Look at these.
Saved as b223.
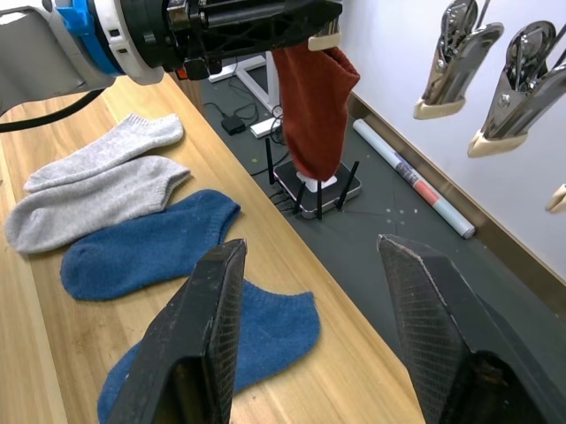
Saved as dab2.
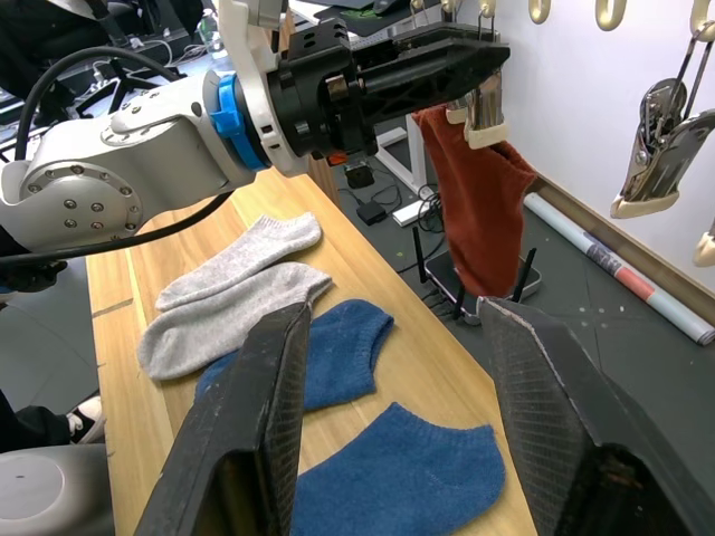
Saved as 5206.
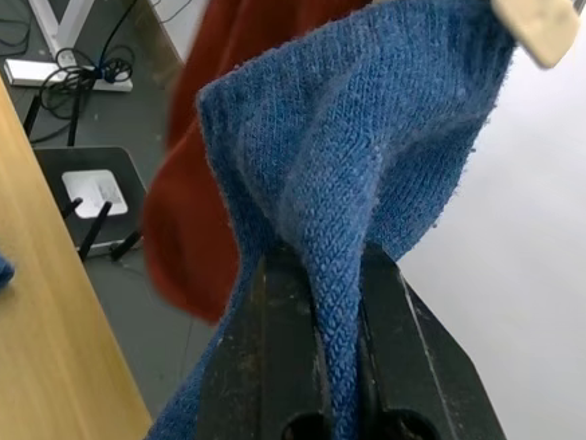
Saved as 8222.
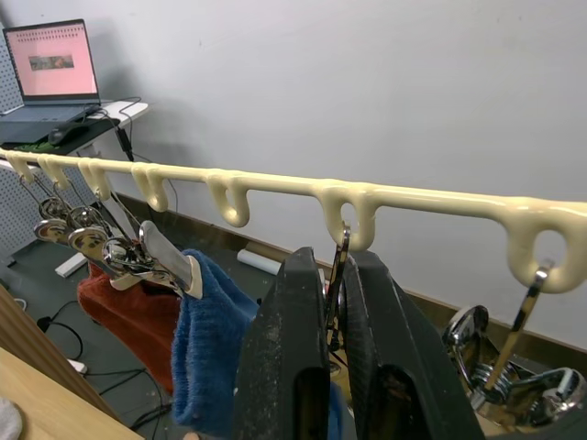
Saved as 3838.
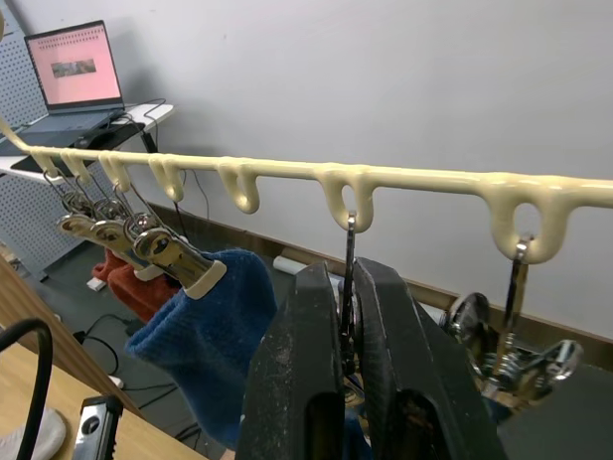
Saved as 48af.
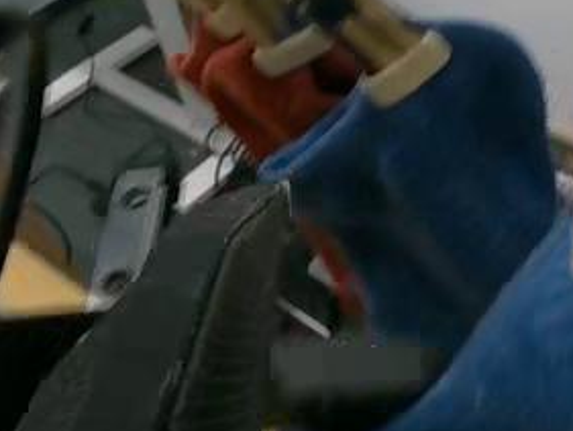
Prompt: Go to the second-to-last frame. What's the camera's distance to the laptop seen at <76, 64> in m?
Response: 1.102

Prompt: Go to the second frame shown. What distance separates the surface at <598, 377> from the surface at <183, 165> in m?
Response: 0.219

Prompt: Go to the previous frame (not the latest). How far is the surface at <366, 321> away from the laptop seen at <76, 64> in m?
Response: 1.320

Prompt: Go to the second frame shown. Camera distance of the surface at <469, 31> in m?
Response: 0.213

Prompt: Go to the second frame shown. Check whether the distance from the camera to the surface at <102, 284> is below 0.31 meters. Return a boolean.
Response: False

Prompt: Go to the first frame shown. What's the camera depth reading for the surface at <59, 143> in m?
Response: 0.453

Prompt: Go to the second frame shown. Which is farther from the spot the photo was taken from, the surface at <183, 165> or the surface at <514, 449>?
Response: surface at <183, 165>

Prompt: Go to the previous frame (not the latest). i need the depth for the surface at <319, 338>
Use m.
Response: 0.067

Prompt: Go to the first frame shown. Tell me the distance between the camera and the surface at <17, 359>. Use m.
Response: 0.290

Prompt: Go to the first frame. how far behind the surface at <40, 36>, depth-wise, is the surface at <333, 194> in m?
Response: 0.973

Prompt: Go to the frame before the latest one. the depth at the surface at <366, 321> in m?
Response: 0.078

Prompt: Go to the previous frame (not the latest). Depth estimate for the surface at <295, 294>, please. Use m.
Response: 0.079

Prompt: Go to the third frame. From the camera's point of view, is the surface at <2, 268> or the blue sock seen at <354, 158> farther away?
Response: surface at <2, 268>

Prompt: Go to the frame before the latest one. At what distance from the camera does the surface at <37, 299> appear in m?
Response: 0.510

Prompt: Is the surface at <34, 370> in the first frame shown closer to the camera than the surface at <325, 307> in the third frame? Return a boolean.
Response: False

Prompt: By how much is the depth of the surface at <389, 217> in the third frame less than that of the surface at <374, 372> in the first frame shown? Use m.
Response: 0.172

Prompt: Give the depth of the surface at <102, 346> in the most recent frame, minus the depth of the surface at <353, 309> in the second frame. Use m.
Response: -0.322

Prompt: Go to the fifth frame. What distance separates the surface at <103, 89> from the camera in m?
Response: 1.100

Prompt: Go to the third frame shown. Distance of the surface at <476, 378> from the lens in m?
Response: 0.066

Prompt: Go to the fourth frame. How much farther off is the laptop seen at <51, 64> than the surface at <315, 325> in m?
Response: 1.002

